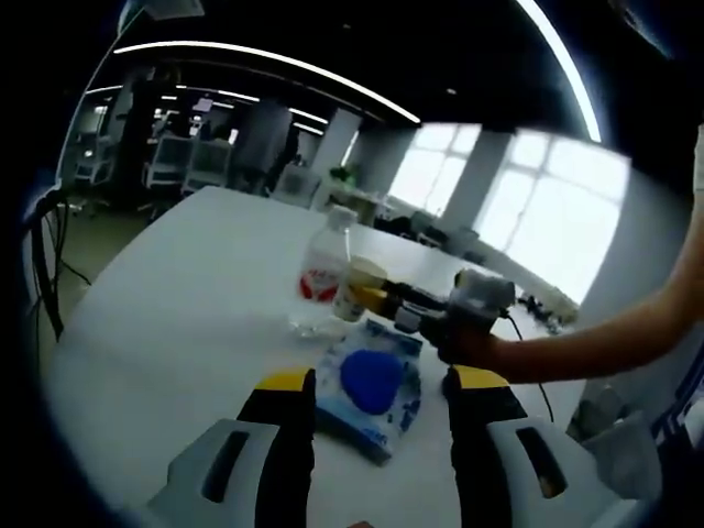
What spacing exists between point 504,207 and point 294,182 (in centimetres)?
246.4

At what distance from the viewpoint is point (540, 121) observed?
2.02m

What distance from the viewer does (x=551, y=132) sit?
75.39 inches

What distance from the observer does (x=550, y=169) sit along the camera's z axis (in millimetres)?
1999

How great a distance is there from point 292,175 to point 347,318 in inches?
79.47

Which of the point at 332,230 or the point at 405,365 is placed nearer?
the point at 332,230

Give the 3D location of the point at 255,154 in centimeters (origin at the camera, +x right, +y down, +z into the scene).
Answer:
(-101.7, -99.5, 162.8)

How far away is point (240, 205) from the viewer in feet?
2.28

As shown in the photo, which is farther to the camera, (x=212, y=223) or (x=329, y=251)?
(x=212, y=223)

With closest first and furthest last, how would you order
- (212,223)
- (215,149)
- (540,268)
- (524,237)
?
(212,223) < (215,149) < (540,268) < (524,237)

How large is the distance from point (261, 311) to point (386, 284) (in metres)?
0.19

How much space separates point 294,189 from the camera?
6.733 ft

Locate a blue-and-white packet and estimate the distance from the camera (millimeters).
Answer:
[372,383], 259 millimeters

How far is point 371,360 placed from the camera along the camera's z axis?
29.6cm

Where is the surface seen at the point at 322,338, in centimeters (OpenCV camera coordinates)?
(-7.3, 9.5, 31.5)

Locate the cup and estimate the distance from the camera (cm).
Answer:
(365, 272), 30.8 cm

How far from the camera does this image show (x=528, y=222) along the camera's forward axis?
88.94 inches

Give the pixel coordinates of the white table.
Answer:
(165, 308)

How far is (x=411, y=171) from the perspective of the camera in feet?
13.67

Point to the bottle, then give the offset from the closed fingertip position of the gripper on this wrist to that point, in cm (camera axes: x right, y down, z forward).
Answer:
(322, 282), offset (-5.8, -3.7, 14.5)

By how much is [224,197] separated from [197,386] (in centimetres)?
77.6
